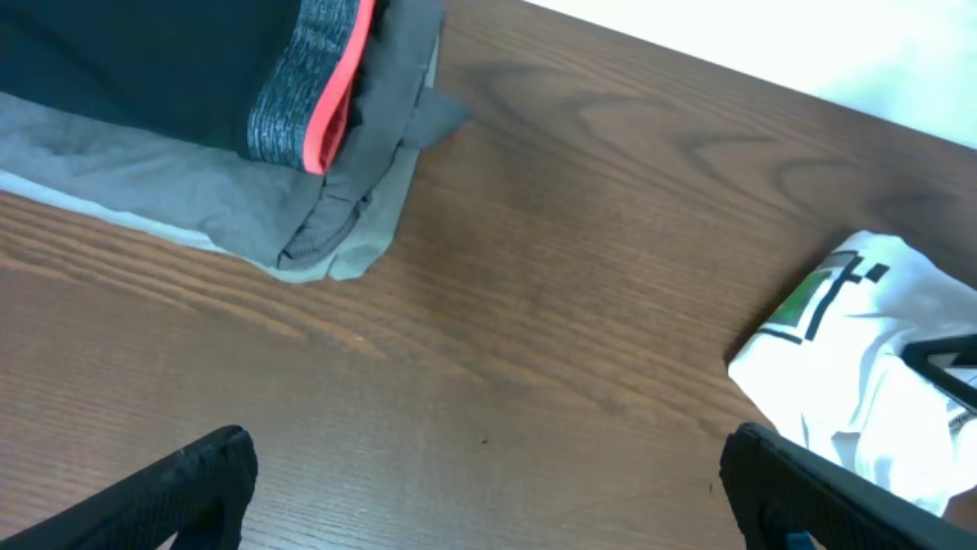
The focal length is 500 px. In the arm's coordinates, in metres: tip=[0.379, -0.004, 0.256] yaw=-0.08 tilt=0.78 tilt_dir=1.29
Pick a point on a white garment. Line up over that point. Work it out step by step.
White garment: pixel (849, 404)
Where the gripper would land: (416, 436)
Gap right in the picture ≈ 0.312 m
Gap up in the picture ≈ 0.026 m
Picture right, in the arm's axes = (cos(yaw), sin(yaw)) = (cos(-0.08), sin(-0.08)) = (0.997, -0.080)
Picture up, in the arm's axes = (-sin(yaw), cos(yaw)) = (0.080, 0.997)
Move = gap right · picture right + gap up · picture up = 0.312 · (0.997, -0.080) + 0.026 · (0.080, 0.997) = (0.313, 0.001) m
Target = tip + move = (0.379, -0.004) + (0.313, 0.001) = (0.692, -0.003) m
Distance to move = √(0.313² + 0.001²) = 0.313 m
Lined up to begin with (within 0.02 m)? 0.313 ≥ 0.02, so no
